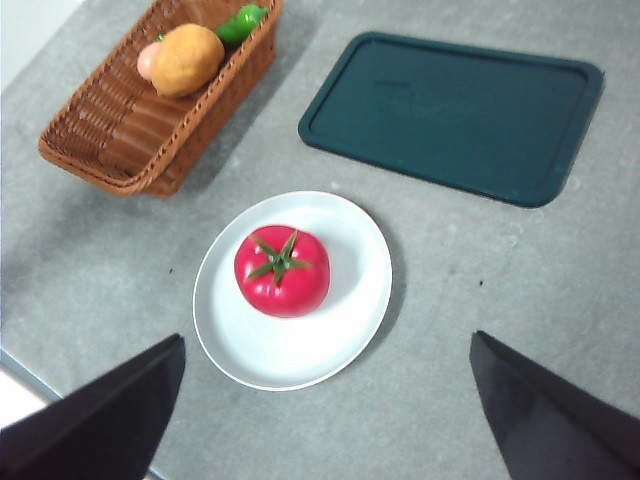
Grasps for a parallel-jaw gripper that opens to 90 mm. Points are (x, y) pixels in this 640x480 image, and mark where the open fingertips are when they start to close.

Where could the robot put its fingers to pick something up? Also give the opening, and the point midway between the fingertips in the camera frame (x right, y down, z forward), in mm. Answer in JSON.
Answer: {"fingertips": [[246, 310], [321, 235]], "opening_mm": 90, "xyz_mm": [-37, 29, 383]}

